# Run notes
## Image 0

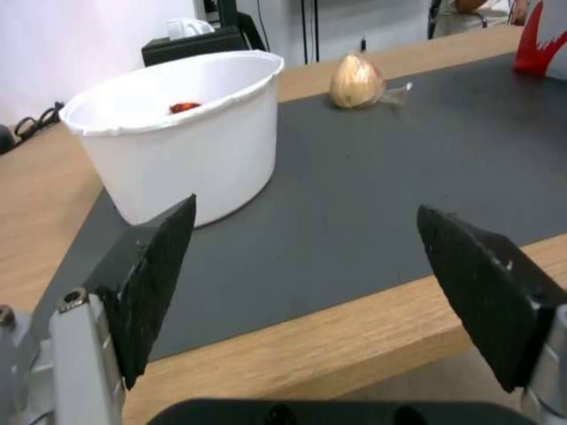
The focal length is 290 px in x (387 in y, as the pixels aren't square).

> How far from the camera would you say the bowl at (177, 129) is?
In this image, the depth of the bowl at (177, 129) is roughly 0.221 m.
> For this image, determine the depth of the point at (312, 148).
The point at (312, 148) has a depth from the camera of 0.381 m.
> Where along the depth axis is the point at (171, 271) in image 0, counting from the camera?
Seen from the camera, the point at (171, 271) in image 0 lies at a depth of 0.105 m.
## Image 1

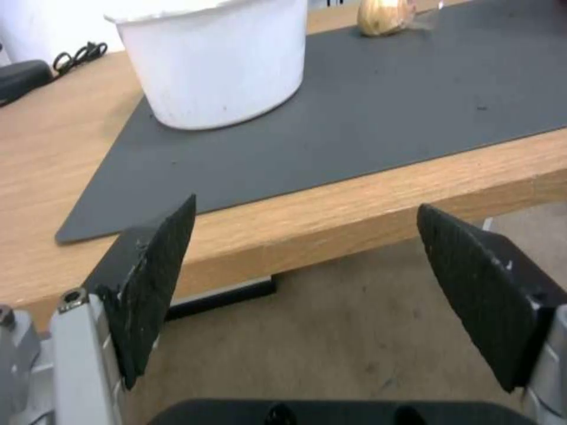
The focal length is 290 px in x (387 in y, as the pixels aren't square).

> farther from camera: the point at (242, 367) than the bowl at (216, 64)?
Yes
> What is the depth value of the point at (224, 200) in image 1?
The estimated depth of the point at (224, 200) in image 1 from the camera is 0.217 m.
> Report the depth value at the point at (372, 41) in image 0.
The distance from the camera to the point at (372, 41) in image 0 comes out to 3.060 m.
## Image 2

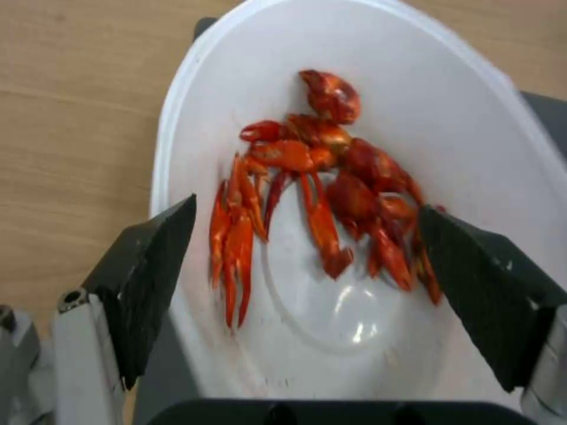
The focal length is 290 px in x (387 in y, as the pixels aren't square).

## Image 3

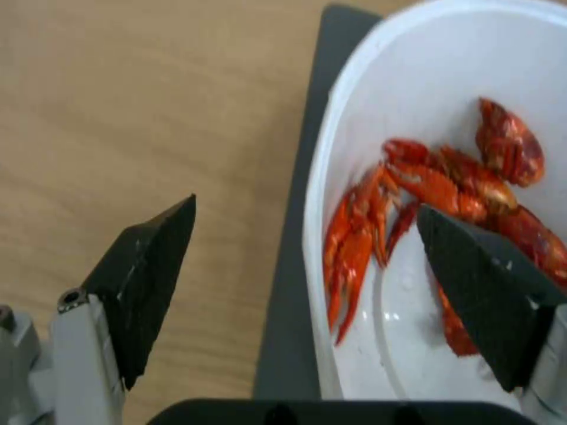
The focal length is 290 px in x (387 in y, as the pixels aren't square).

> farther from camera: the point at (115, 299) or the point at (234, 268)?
Comparing the point at (234, 268) and the point at (115, 299), the more distant object is the point at (234, 268).
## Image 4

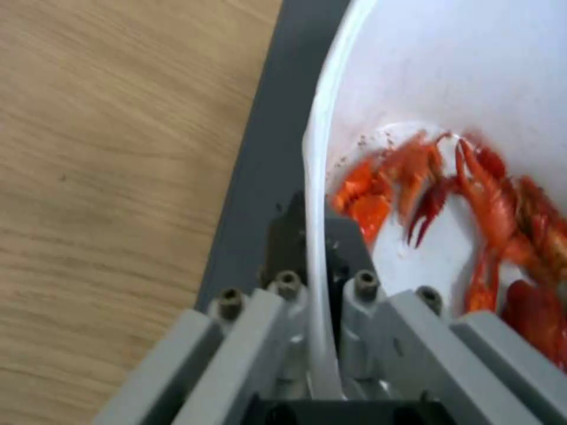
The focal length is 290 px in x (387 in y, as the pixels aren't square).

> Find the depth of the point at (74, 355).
Measured from the camera, the point at (74, 355) is 0.139 m away.
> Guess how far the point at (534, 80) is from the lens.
The camera sees the point at (534, 80) at a depth of 0.179 m.
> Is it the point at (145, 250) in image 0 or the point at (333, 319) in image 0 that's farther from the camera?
In terms of distance to the camera, between the point at (145, 250) in image 0 and the point at (333, 319) in image 0 the larger belongs to the point at (333, 319) in image 0.
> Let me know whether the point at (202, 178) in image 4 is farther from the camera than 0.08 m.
Yes
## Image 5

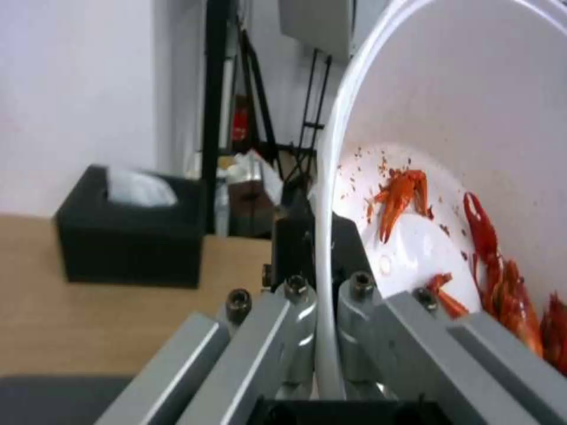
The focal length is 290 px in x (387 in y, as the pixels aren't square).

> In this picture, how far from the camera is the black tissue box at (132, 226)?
Measured from the camera, the black tissue box at (132, 226) is 0.426 m away.
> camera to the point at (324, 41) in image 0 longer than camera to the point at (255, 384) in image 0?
Yes
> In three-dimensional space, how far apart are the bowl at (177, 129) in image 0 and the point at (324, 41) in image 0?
From the bowl at (177, 129) in image 0 to the point at (324, 41) in image 0 it is 3.075 m.
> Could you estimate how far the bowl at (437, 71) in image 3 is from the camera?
Measured from the camera, the bowl at (437, 71) in image 3 is 0.179 m away.
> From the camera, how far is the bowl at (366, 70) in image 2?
In camera coordinates, the bowl at (366, 70) in image 2 has a depth of 0.214 m.
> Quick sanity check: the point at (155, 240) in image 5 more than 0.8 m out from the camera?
No
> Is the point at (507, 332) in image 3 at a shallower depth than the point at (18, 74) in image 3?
Yes
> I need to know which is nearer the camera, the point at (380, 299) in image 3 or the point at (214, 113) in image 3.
From the camera's viewpoint, the closer of the point at (380, 299) in image 3 and the point at (214, 113) in image 3 is the point at (380, 299) in image 3.
